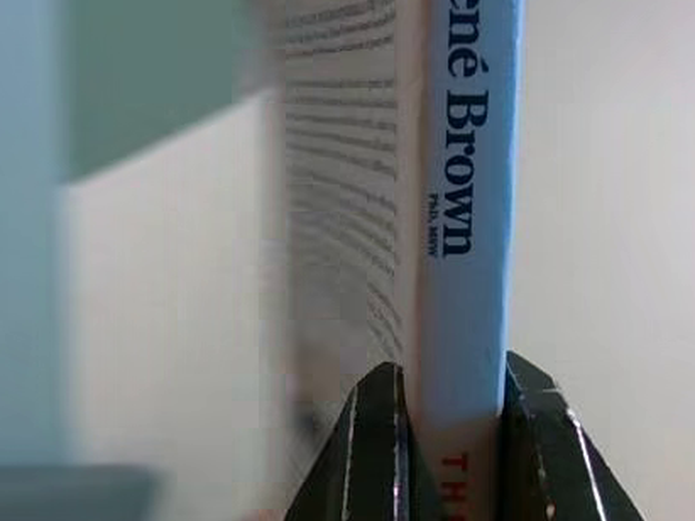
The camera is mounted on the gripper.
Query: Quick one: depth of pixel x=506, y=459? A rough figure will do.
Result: 8 centimeters
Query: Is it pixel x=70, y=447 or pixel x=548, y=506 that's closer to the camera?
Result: pixel x=548, y=506
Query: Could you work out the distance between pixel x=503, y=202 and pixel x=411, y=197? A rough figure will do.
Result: 1 centimeter
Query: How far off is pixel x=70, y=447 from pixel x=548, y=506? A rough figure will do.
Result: 87 centimeters
